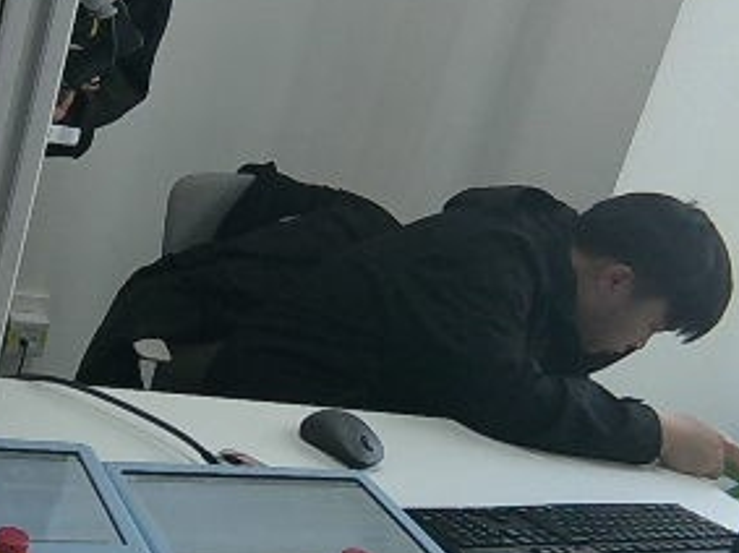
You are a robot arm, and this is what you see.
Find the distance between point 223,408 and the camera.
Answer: Around 143 centimeters.
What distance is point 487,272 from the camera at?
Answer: About 170 centimeters from the camera.
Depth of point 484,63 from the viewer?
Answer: Depth: 247 centimeters.
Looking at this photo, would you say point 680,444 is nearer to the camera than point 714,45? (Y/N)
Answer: Y
